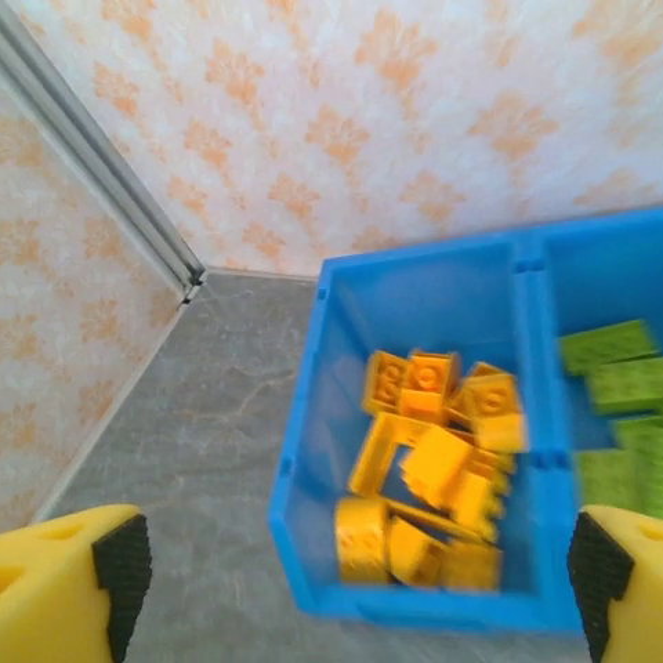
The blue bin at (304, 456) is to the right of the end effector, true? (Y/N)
N
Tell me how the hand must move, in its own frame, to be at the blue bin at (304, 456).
33 mm to the left, 145 mm down, 196 mm forward
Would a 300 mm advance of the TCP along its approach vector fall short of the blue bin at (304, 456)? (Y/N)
N
